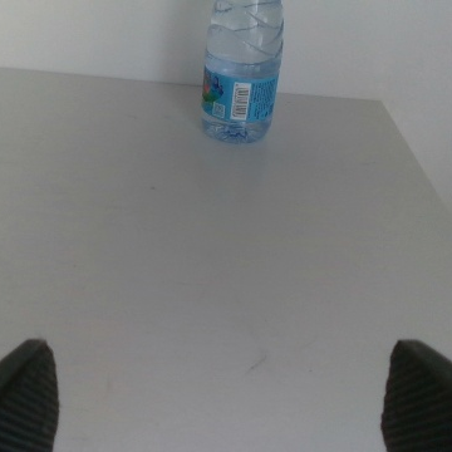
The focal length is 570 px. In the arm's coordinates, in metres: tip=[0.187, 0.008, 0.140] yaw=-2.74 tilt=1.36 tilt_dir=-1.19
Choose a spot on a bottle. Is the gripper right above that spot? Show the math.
Bottle: pixel (246, 30)
Where the gripper would land: below the picture
Offset right in the picture ≈ 0.038 m
Offset up in the picture ≈ 0.398 m
Picture right, in the arm's axes = (cos(yaw), sin(yaw)) = (cos(-2.74), sin(-2.74)) = (-0.920, -0.391)
Picture up, in the arm's axes = (-sin(yaw), cos(yaw)) = (0.391, -0.920)
Move = offset right * picture right + offset up * picture up = 0.038 * (-0.920, -0.391) + 0.398 * (0.391, -0.920) = (0.121, -0.381) m
Goal = tip + move = (0.187, 0.008) + (0.121, -0.381) = (0.308, -0.373) m
Length of the move = sqrt(0.121^2 + (-0.381)^2) = 0.400 m
Lined up (within 0.02 m)? 0.400 >= 0.02, so no
